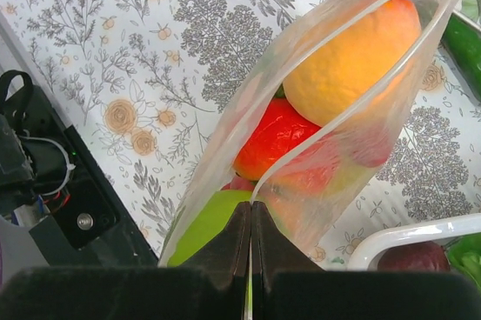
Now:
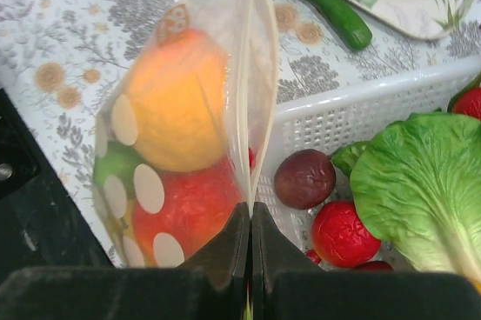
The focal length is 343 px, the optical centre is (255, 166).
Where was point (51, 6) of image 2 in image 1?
[116, 27]
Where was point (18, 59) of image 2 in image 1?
[86, 93]
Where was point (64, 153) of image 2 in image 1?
[143, 205]
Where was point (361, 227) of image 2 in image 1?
out of view
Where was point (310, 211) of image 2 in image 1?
hidden
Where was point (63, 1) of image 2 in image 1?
[129, 21]
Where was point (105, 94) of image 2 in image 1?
[183, 141]
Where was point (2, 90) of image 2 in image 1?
[72, 127]
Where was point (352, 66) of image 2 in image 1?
[479, 123]
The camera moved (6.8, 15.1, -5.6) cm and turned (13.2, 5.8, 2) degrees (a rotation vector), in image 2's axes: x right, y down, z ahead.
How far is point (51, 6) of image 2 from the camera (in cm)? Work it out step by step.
Match in image 1: (116, 27)
Lens distortion: small
Corrected for the turn = (116, 27) rotated by (-13.2, -5.8, -2) degrees = (81, 114)
Shift in y = 114 - 6 = 108 px
Pixels from centre = 114 - 166 = -52 px
Depth = (focal length * move down - pixels from centre * move ahead) / shift = (343 * 15.1 - (-52) * (-5.6)) / 108 = (5179.3 - 291.2) / 108 = 4888.1 / 108 = 45.3 cm
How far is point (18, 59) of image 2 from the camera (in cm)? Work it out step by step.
Match in image 1: (86, 93)
Lens distortion: small
Corrected for the turn = (86, 93) rotated by (-13.2, -5.8, -2) degrees = (43, 178)
Shift in y = 178 - 59 = 119 px
Pixels from centre = 178 - 166 = 12 px
Depth = (focal length * move down - pixels from centre * move ahead) / shift = (343 * 15.1 - 12 * (-5.6)) / 119 = (5179.3 - (-67.2)) / 119 = 5246.5 / 119 = 44.1 cm
